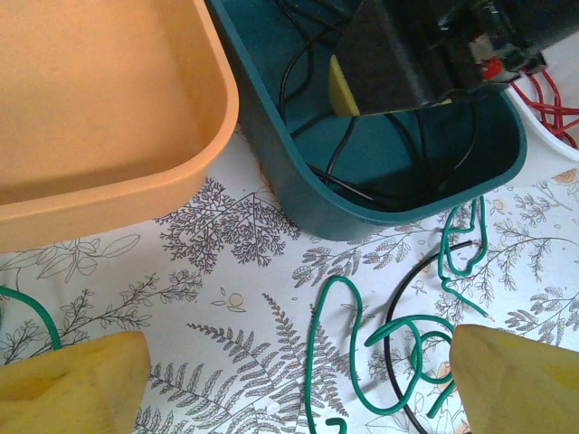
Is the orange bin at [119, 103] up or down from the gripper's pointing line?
Up
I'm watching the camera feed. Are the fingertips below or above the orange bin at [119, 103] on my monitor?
Below
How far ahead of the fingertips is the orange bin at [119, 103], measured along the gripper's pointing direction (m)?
~0.155 m
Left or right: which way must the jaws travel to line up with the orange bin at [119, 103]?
Left
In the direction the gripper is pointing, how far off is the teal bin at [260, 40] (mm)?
~234 mm
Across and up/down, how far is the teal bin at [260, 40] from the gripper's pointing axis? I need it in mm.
Left by 28 mm; up by 77 mm
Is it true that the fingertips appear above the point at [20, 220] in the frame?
No
